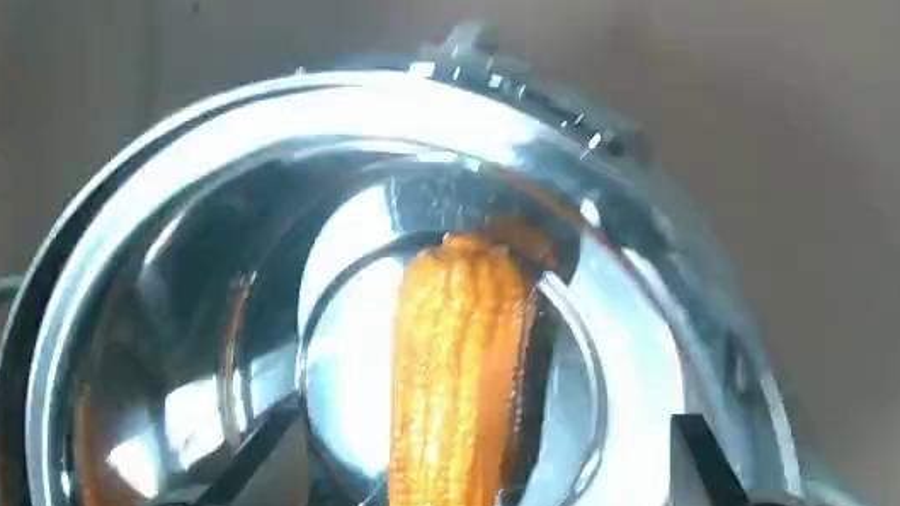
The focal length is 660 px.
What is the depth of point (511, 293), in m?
0.228
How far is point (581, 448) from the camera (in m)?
0.253
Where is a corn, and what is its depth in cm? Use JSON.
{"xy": [467, 299], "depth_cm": 22.1}
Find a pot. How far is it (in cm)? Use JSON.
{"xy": [216, 278], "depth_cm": 26.0}
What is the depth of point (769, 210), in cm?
28.7
